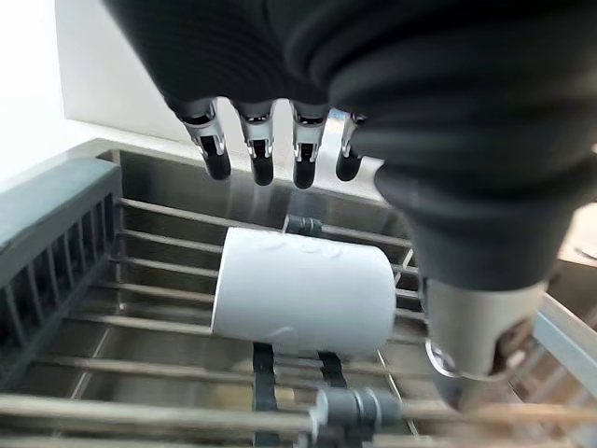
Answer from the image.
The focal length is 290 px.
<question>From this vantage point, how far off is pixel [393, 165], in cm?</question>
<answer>6.2 centimetres</answer>
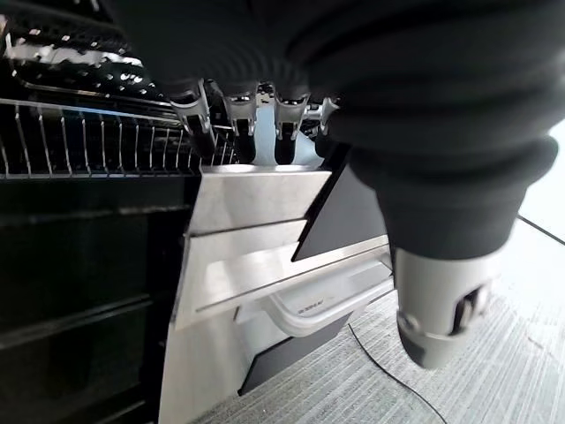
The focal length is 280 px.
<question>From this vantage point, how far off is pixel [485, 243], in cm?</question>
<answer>7.0 centimetres</answer>
